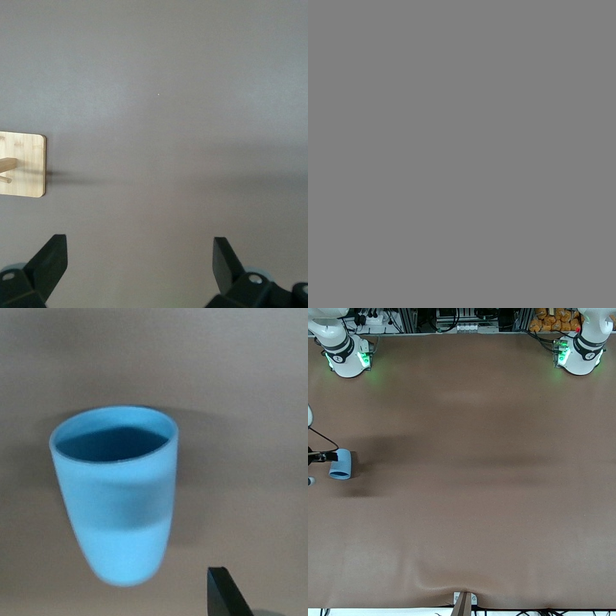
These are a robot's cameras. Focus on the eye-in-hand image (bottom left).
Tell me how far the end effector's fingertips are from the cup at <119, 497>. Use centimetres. 5.3 cm.
